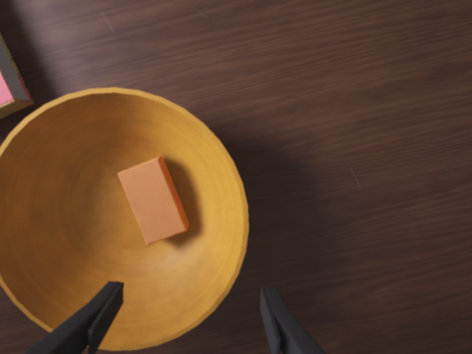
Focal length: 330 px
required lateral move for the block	left
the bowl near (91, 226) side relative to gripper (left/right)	left
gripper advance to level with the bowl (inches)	3.5
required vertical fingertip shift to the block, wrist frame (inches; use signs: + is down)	-1.4
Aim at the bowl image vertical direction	up
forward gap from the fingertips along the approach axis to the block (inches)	2.6
